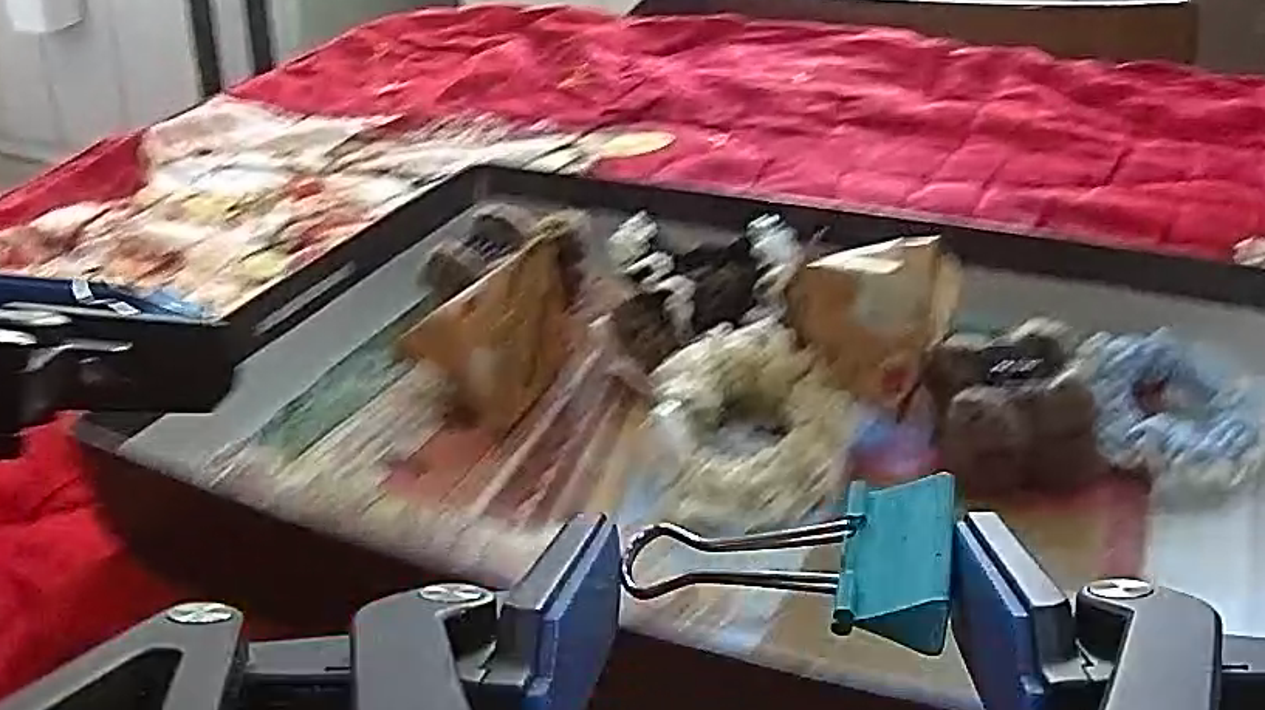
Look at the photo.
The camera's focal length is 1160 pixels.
| the teal binder clip at x=884, y=588 or the brown snack packet at x=867, y=310 in front | The teal binder clip |
| the brown snack packet at x=867, y=310 measured width | 4.3 centimetres |
| Distance (the teal binder clip at x=884, y=588, the brown snack packet at x=867, y=310) | 18.5 centimetres |
